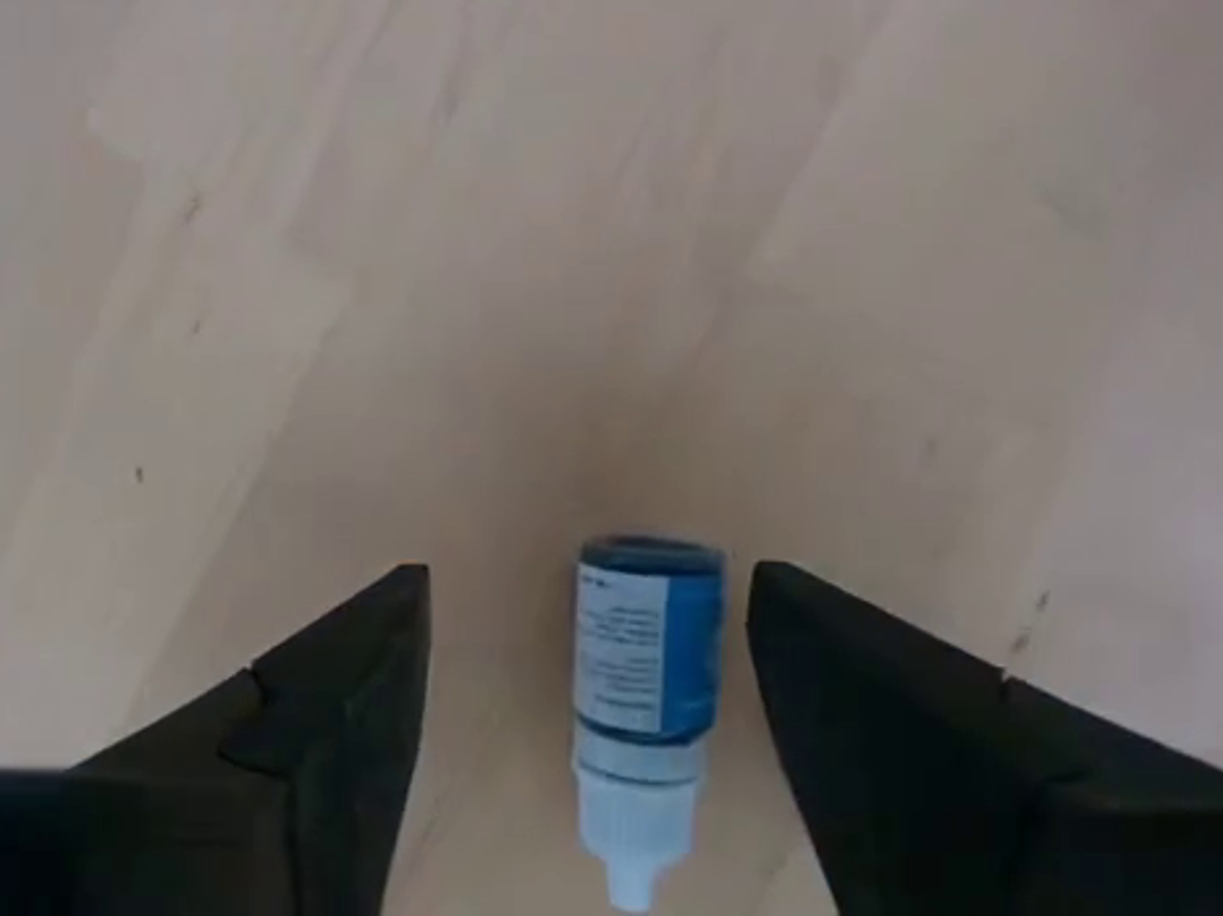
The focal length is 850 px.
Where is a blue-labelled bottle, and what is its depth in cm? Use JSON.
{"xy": [652, 578], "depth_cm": 9.9}
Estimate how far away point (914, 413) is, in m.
0.122
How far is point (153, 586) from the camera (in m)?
0.122
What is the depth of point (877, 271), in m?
0.122
